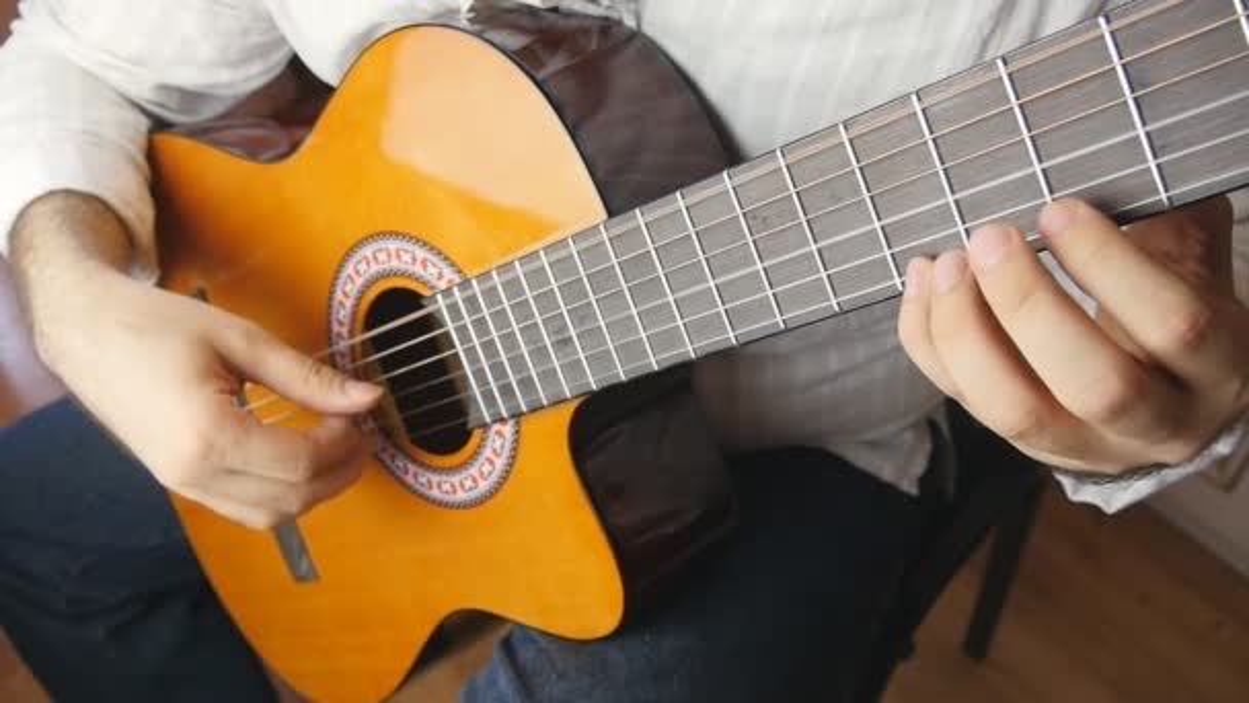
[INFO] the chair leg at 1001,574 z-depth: 98 cm
